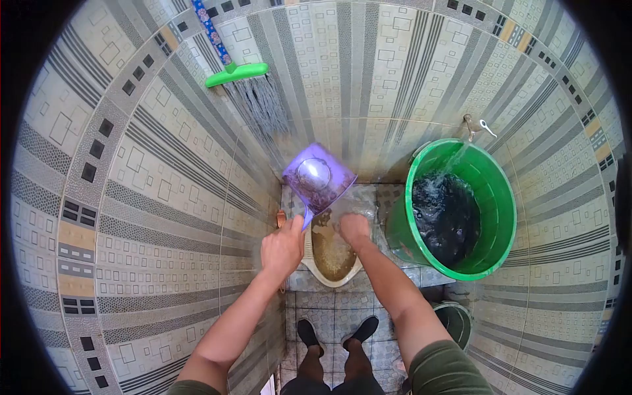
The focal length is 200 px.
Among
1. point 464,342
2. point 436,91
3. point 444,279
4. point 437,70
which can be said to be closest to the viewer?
point 437,70

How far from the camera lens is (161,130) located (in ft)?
0.973

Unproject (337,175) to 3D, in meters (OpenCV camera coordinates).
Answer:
(0.032, -0.056, 0.402)

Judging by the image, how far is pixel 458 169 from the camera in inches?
30.05

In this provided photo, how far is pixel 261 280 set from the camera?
35.9cm

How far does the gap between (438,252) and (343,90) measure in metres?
0.704

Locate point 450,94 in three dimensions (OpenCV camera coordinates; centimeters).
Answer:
(39.3, -33.1, 45.5)

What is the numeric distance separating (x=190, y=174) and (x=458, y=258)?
980 mm

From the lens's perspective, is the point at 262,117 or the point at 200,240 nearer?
the point at 200,240

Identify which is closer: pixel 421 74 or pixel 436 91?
pixel 421 74

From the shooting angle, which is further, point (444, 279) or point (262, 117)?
point (444, 279)

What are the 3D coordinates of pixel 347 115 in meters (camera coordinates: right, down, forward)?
(0.085, -0.289, 0.617)

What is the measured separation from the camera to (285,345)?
44.00 inches

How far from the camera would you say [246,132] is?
705 mm

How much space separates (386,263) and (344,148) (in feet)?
1.830

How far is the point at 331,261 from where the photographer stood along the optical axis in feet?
3.646

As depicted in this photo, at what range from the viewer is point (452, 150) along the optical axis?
25.22 inches

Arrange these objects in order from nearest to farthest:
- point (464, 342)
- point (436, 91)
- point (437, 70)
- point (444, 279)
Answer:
point (437, 70) → point (436, 91) → point (464, 342) → point (444, 279)

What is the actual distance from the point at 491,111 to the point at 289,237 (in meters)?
0.767

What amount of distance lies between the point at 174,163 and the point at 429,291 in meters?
1.652

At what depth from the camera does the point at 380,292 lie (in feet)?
1.259

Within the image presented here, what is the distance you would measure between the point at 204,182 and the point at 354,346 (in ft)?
3.584

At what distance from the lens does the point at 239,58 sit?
37.9 centimetres
